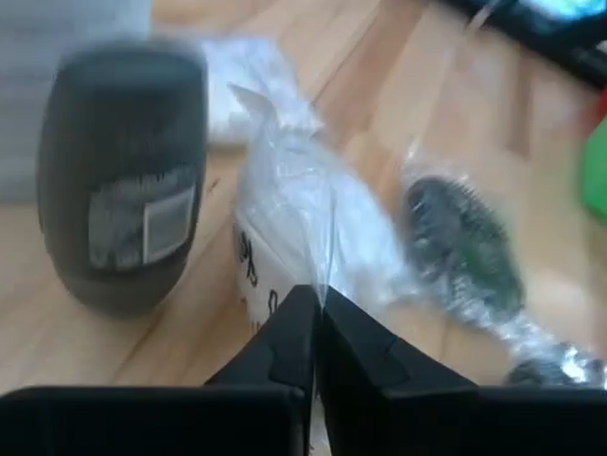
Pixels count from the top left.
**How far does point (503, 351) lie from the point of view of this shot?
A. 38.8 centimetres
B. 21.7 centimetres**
B. 21.7 centimetres

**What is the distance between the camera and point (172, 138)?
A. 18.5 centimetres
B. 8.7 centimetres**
B. 8.7 centimetres

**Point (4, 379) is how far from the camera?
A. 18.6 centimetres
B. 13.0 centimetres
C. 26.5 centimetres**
B. 13.0 centimetres

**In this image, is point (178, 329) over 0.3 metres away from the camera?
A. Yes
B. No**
B. No

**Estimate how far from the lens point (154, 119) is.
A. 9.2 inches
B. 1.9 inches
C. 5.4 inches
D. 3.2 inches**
D. 3.2 inches

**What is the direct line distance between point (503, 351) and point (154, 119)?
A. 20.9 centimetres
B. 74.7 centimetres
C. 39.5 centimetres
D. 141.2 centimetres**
A. 20.9 centimetres

